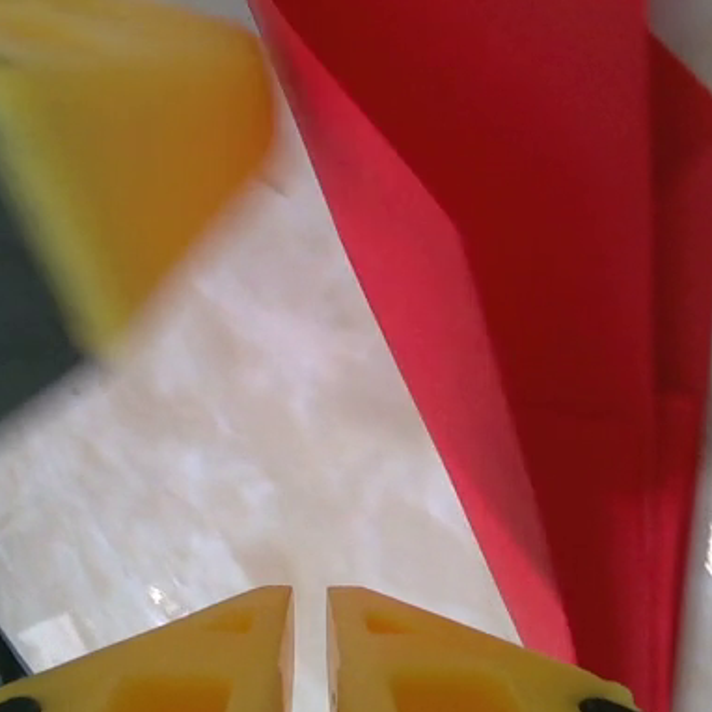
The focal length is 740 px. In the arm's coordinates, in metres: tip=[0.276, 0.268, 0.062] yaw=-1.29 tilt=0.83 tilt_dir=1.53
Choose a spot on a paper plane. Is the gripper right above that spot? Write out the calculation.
Paper plane: pixel (532, 168)
Where the gripper would land: (522, 500)
Gap right in the picture ≈ 0.000 m
Gap up in the picture ≈ 0.057 m
Picture right, in the arm's axes = (cos(yaw), sin(yaw)) = (cos(-1.29), sin(-1.29)) = (0.277, -0.961)
Picture up, in the arm's axes = (-sin(yaw), cos(yaw)) = (0.961, 0.277)
Move = gap right × picture right + gap up × picture up = 0.000 × (0.277, -0.961) + 0.057 × (0.961, 0.277) = (0.055, 0.016) m
Target = tip + move = (0.276, 0.268) + (0.055, 0.016) = (0.331, 0.284) m
Distance to move = √(0.055² + 0.016²) = 0.057 m
Lined up (within 0.02 m)? 0.057 ≥ 0.02, so no
